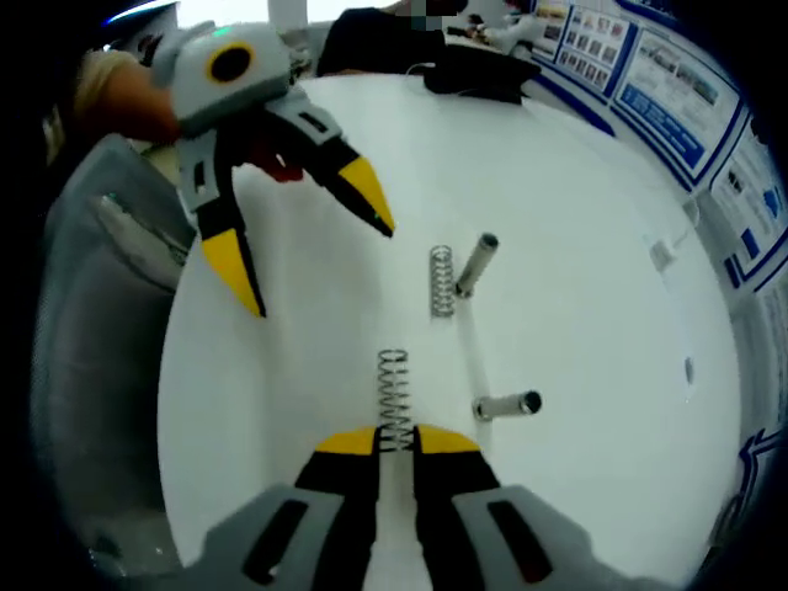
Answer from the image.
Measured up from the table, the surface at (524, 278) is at 0.000 metres.
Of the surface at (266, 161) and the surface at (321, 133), the surface at (321, 133) is higher.
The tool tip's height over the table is 0.023 metres.
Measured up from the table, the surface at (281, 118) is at 0.098 metres.
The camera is 0.162 metres above the table.
